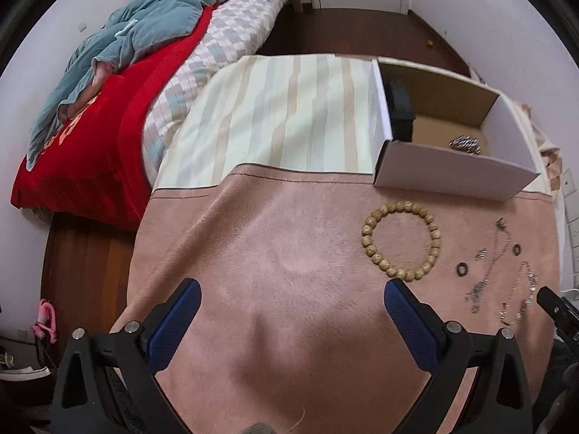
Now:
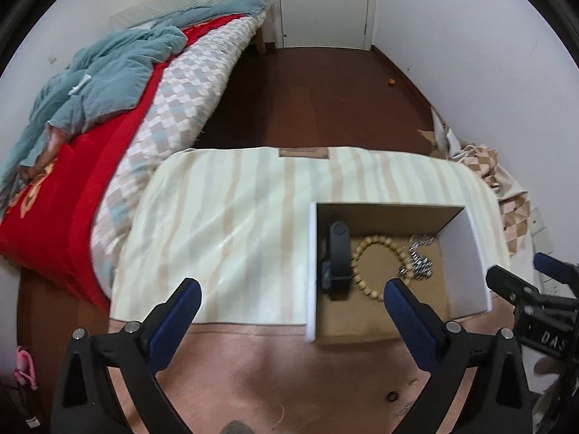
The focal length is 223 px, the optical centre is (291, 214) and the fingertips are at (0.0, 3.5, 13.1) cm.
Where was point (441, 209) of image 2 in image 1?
[482, 90]
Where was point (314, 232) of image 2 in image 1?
[380, 82]
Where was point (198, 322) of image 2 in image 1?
[259, 167]
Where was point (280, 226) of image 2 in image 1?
[343, 95]
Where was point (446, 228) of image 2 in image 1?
[488, 116]
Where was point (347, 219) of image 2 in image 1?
[403, 80]
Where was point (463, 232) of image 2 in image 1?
[503, 115]
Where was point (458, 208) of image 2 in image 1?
[496, 94]
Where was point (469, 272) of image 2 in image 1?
[514, 146]
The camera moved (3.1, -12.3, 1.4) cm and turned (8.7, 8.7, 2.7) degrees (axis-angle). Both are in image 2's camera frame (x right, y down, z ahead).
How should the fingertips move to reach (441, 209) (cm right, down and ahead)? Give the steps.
In image 1: (482, 90)
Lens distortion: too large to triangulate
Estimated depth: about 19.7 cm
Right of the camera: about 15.8 cm
Down from the camera: about -0.6 cm
From the fingertips = (right, down, depth) - fingertips = (15.8, -0.6, 19.7) - (0.0, 3.5, 13.1) = (15.8, -4.1, 6.6) cm
Between the fingers? no
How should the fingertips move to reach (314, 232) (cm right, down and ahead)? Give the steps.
In image 1: (380, 82)
Lens distortion: too large to triangulate
Estimated depth: about 18.3 cm
Right of the camera = (x - centre x) * depth / focal length = (314 - 291) * 18.3 / 223 = 1.9 cm
Down from the camera = (y - centre y) * depth / focal length = (232 - 214) * 18.3 / 223 = 1.5 cm
From the fingertips = (right, down, depth) - fingertips = (1.9, 1.5, 18.3) - (0.0, 3.5, 13.1) = (1.9, -2.0, 5.2) cm
Between the fingers? no
